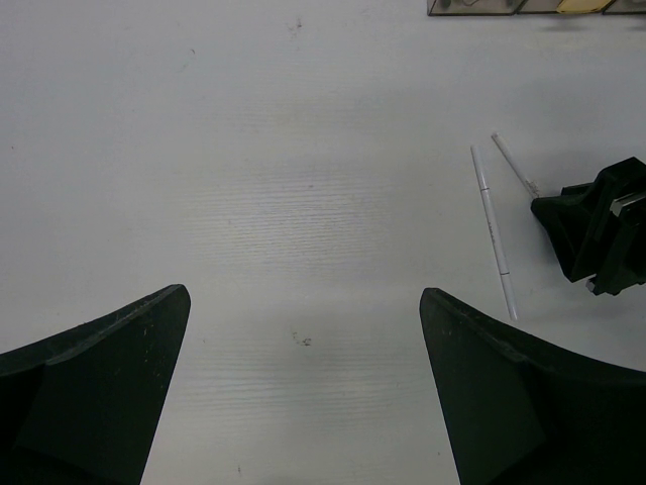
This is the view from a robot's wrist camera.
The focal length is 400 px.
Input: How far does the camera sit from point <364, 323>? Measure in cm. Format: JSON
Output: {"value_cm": 32.9}
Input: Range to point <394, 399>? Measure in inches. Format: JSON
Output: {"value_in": 12.8}
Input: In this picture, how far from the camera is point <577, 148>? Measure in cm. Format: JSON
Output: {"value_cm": 34.2}
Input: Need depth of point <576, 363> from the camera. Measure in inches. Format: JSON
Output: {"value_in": 3.0}
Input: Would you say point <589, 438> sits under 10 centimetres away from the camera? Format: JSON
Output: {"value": true}
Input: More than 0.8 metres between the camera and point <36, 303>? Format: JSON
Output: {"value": false}
